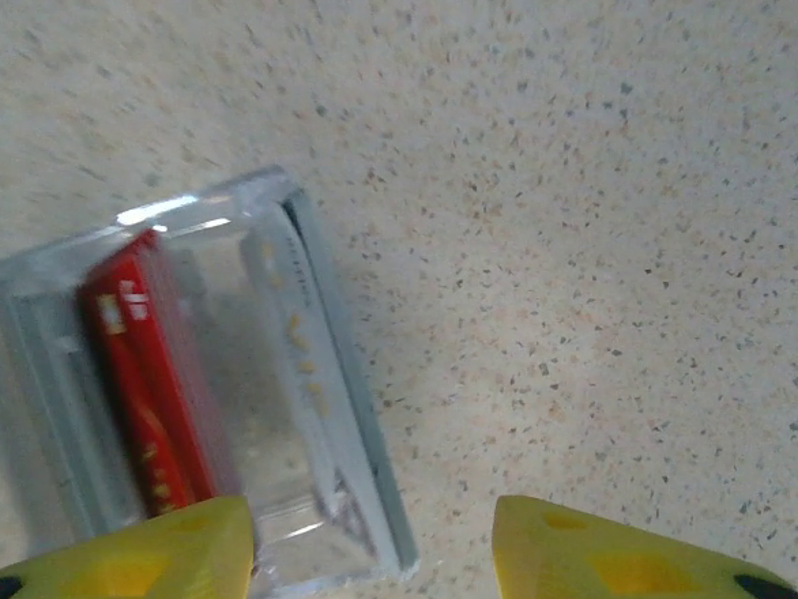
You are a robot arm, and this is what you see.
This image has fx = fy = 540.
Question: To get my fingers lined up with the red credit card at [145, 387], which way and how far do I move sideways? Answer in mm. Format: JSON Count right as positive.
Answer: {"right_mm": -59}

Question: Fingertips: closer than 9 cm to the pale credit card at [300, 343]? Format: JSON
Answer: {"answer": true}

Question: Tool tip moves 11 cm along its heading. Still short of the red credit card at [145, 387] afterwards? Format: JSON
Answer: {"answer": false}

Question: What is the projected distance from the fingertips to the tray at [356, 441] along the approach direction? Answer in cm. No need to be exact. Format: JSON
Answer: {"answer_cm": 3}

